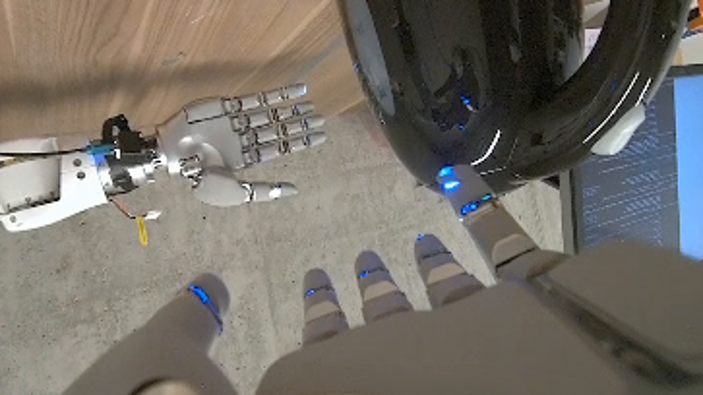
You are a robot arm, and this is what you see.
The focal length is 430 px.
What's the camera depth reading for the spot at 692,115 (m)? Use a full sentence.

The photo places the spot at 692,115 at a depth of 0.875 m.

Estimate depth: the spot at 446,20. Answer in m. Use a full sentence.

In this image, the depth of the spot at 446,20 is roughly 0.255 m.

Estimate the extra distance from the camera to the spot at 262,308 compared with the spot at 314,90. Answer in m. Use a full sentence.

The depth gap between the spot at 314,90 and the farther spot at 262,308 is 0.280 m.

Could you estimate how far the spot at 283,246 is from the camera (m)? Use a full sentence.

The distance between the lens and the spot at 283,246 is 1.095 m.

